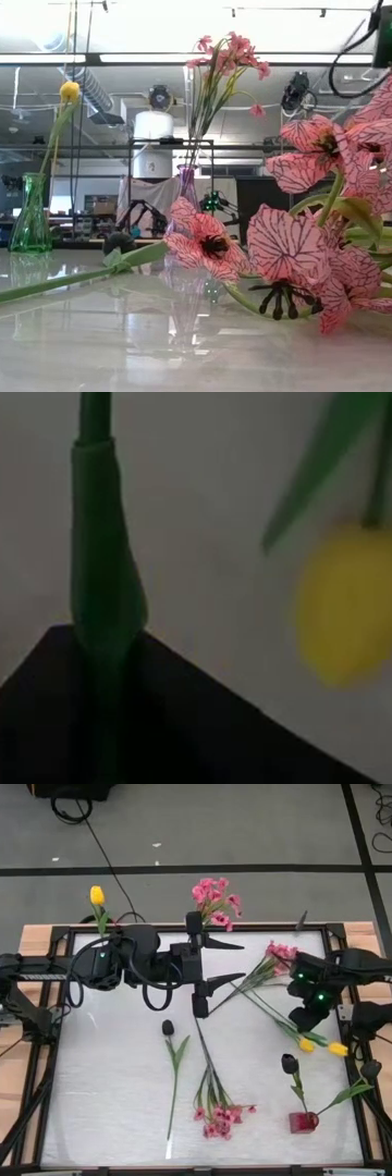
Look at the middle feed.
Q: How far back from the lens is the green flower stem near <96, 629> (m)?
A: 0.094 metres.
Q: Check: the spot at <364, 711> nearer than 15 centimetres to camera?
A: No.
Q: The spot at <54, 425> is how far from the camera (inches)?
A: 9.0 inches.
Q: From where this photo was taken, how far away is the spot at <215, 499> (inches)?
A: 8.7 inches.
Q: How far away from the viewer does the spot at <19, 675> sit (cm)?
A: 8.4 centimetres.
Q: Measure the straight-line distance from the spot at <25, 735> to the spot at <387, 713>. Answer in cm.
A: 18.6 centimetres.
